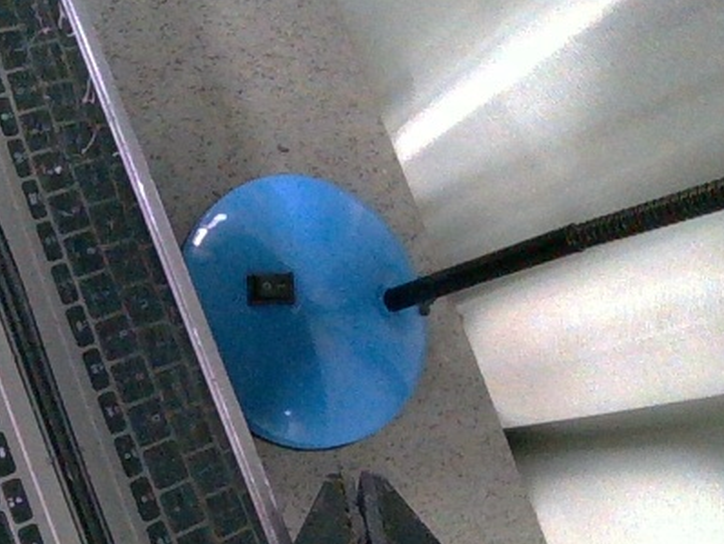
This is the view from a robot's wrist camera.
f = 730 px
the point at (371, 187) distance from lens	16.6 inches
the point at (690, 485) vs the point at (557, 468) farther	the point at (557, 468)
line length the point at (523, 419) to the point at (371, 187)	6.3 inches
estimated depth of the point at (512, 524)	15.9 inches
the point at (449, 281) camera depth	12.9 inches
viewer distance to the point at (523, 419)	16.6 inches
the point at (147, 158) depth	13.5 inches
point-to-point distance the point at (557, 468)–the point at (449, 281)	6.3 inches
